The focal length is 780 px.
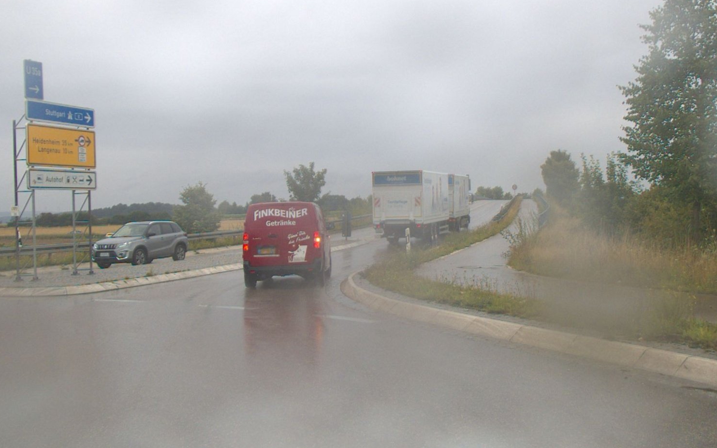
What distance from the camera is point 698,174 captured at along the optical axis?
1611 centimetres

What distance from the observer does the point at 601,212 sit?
32.4 meters

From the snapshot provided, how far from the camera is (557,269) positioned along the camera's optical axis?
16376mm

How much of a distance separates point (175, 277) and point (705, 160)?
13.8 m

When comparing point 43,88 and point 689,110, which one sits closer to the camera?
point 689,110

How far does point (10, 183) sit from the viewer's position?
783 inches

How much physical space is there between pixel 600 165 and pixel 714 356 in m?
26.9

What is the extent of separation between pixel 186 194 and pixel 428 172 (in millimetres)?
18127

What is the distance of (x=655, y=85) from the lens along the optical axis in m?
17.6

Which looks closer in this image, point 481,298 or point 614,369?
point 614,369

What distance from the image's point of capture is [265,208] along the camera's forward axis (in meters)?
17.4

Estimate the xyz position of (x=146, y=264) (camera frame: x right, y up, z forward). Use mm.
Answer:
(-6996, -1271, 26116)

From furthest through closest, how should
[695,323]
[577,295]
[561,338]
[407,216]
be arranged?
[407,216] → [577,295] → [561,338] → [695,323]

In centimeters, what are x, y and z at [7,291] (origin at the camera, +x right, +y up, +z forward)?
(-838, -154, 1908)

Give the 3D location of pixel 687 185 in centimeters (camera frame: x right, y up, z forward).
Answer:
(697, 77, 1626)

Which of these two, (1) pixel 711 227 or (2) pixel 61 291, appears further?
(1) pixel 711 227

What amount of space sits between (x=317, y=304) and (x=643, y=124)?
8.22 metres

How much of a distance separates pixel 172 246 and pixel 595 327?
23977 mm

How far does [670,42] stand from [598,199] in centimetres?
1698

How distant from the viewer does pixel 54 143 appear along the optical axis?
2029cm

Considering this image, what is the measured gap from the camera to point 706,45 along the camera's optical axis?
17881mm

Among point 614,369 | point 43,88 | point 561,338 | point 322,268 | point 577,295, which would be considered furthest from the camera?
point 43,88

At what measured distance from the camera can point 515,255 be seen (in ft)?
73.7
